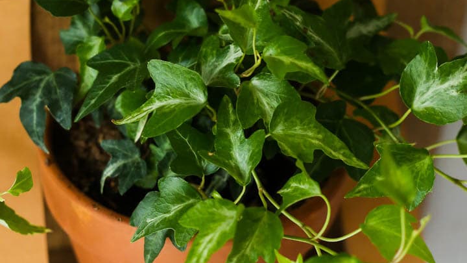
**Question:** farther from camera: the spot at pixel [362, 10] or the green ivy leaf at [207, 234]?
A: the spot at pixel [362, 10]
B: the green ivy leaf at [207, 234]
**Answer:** A

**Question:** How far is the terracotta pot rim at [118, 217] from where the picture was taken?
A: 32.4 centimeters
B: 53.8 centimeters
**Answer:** B

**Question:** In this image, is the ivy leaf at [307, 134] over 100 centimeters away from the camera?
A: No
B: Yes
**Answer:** A

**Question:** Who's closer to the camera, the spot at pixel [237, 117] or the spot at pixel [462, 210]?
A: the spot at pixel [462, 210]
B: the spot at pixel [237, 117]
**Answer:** B

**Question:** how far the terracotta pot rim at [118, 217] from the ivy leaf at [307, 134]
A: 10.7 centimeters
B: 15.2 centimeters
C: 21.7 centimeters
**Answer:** A

